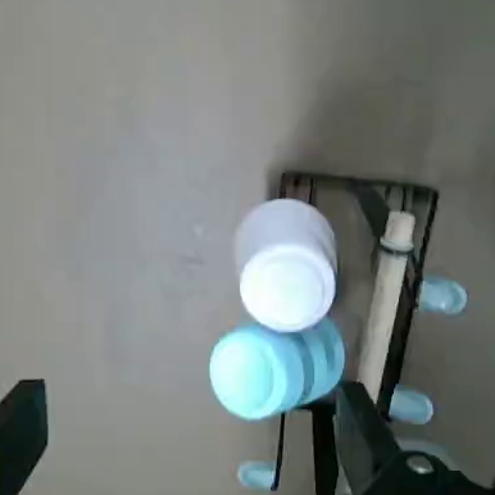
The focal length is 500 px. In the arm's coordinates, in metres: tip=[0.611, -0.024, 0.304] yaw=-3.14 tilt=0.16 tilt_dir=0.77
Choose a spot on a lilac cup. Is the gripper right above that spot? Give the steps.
Lilac cup: at (287, 262)
Where the gripper would land: (242, 245)
Offset right in the picture ≈ 0.028 m
Offset up in the picture ≈ 0.000 m
Picture right, in the arm's axes = (cos(yaw), sin(yaw)) = (cos(-3.14), sin(-3.14)) = (-1.000, -0.002)
Picture up, in the arm's axes = (-sin(yaw), cos(yaw)) = (0.002, -1.000)
Move = offset right × picture right + offset up × picture up = 0.028 × (-1.000, -0.002) + 0.000 × (0.002, -1.000) = (-0.028, 0.000) m
Target = tip + move = (0.611, -0.024) + (-0.028, 0.000) = (0.583, -0.024) m
Distance to move = √((-0.028)² + 0.000²) = 0.028 m
Lined up (within 0.02 m)? 0.028 ≥ 0.02, so no
